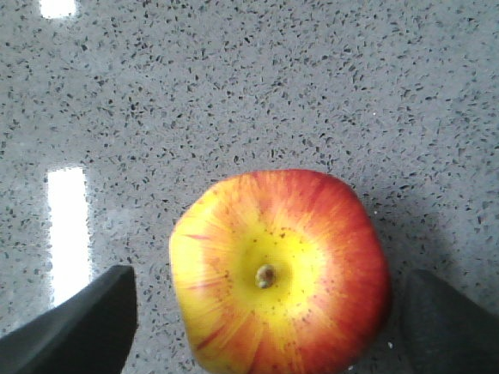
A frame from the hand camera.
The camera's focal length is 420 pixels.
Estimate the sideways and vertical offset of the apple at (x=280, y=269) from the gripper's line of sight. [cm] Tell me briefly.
The offset is 0.2 cm right and 0.7 cm up.
